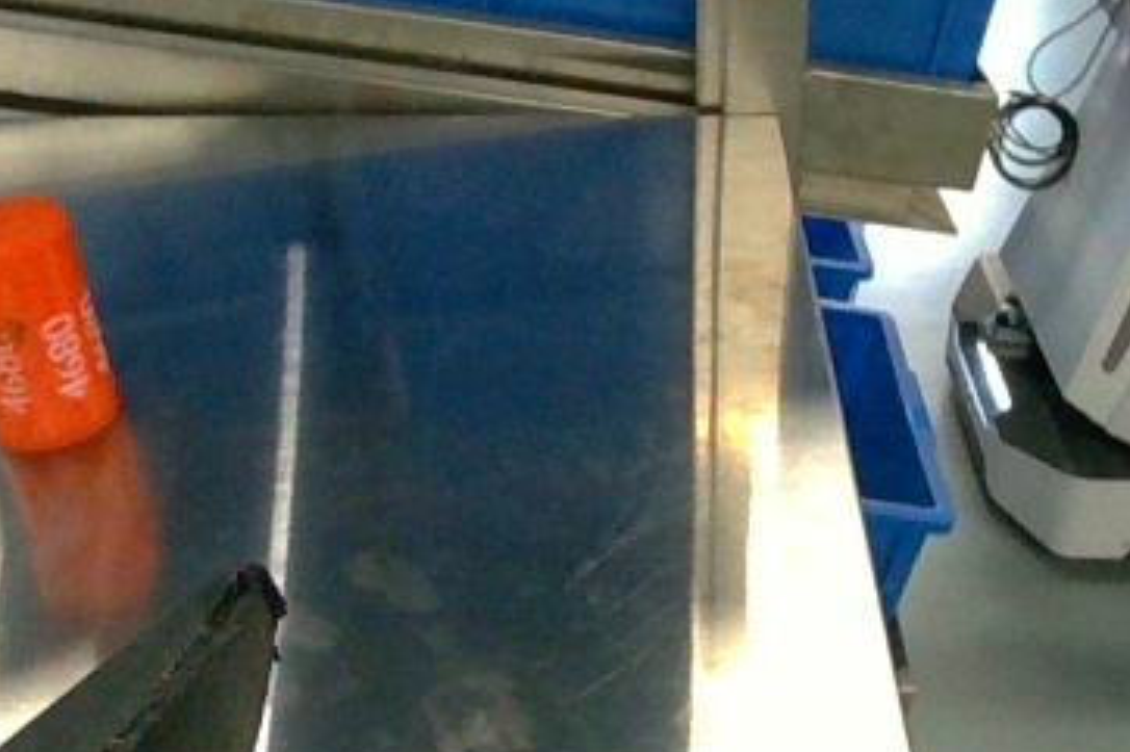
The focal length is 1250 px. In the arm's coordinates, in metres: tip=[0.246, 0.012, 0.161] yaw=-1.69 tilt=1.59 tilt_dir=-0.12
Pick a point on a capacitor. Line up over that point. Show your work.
Capacitor: at (26, 326)
Going straight down, the gripper lands: below the picture
Offset right in the picture ≈ -0.232 m
Offset up in the picture ≈ 0.299 m
Picture right, in the arm's axes = (cos(yaw), sin(yaw)) = (cos(-1.69), sin(-1.69)) = (-0.119, -0.993)
Picture up, in the arm's axes = (-sin(yaw), cos(yaw)) = (0.993, -0.119)
Move = offset right · picture right + offset up · picture up = -0.232 · (-0.119, -0.993) + 0.299 · (0.993, -0.119) = (0.325, 0.195) m
New position = tip + move = (0.246, 0.012) + (0.325, 0.195) = (0.571, 0.207) m
Length of the move = √(0.325² + 0.195²) = 0.379 m
Already lined up (within 0.02 m)? 0.379 ≥ 0.02, so no
